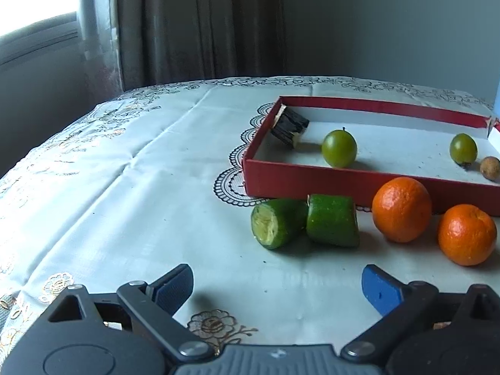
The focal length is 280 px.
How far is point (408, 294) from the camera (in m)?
0.092
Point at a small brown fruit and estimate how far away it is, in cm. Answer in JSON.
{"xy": [490, 167], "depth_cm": 23.6}
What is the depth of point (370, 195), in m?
0.206
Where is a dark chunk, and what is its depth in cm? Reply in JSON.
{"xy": [289, 126], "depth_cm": 27.8}
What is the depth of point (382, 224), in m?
0.175
